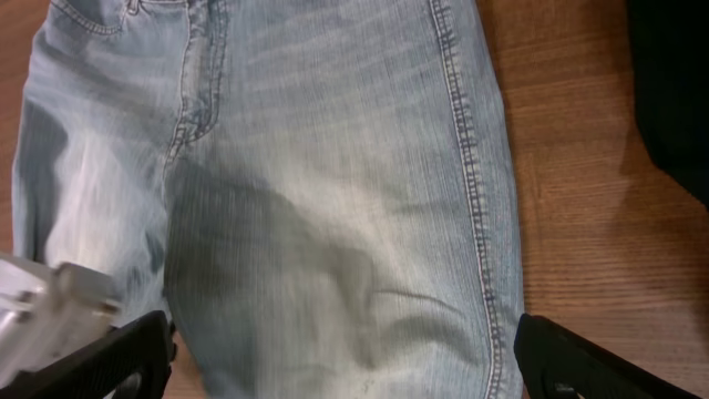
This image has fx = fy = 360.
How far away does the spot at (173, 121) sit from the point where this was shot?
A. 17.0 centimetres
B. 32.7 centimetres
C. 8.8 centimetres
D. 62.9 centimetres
B. 32.7 centimetres
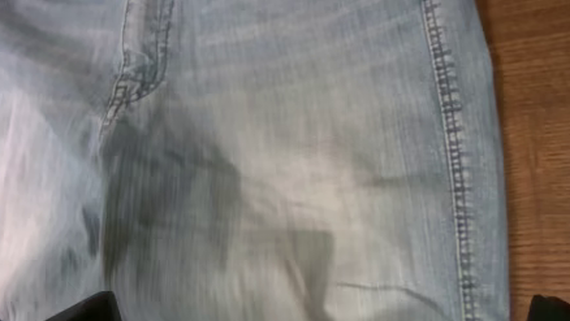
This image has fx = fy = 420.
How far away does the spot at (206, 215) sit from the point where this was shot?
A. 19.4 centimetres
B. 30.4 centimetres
B. 30.4 centimetres
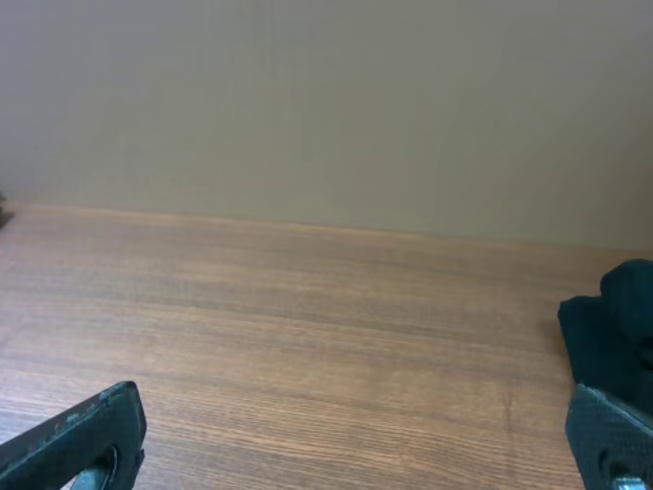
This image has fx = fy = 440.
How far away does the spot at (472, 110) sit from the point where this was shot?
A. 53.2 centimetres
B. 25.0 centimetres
A. 53.2 centimetres
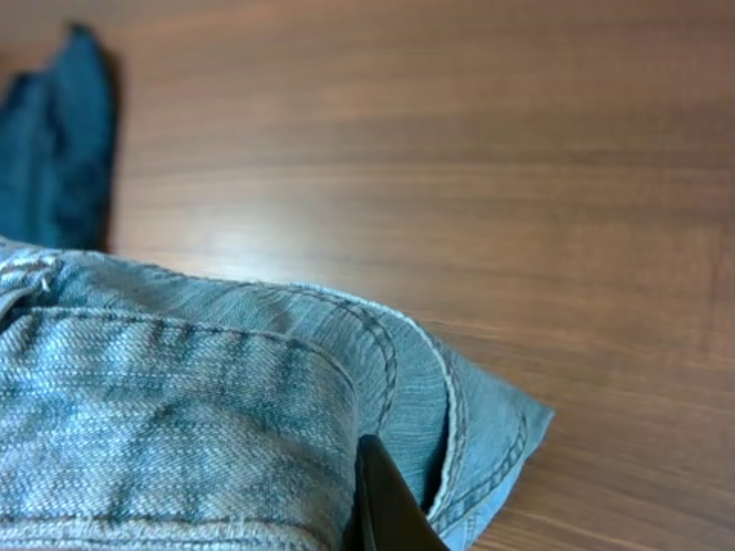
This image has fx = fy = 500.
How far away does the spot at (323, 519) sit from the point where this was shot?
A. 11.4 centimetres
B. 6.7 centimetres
B. 6.7 centimetres
